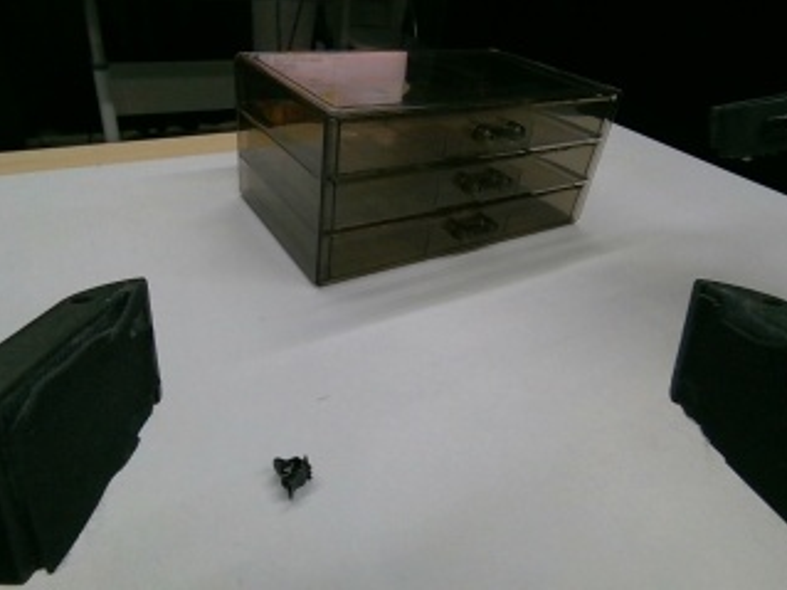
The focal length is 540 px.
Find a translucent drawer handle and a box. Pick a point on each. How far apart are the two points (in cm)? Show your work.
Translucent drawer handle: pixel (509, 129), depth: about 33.4 cm
Box: pixel (420, 151), depth: about 30.7 cm
Difference across the image: about 6.1 cm
Depth difference = 33.4 - 30.7 = 2.7 cm
Distance = sqrt(difference across the image^2 + depth difference^2) = sqrt(6.1^2 + 2.7^2) = 6.7 cm
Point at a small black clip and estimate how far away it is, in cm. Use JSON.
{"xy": [294, 470], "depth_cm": 21.0}
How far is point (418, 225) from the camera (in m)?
0.338
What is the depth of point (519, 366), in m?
0.285
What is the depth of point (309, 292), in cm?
31.7
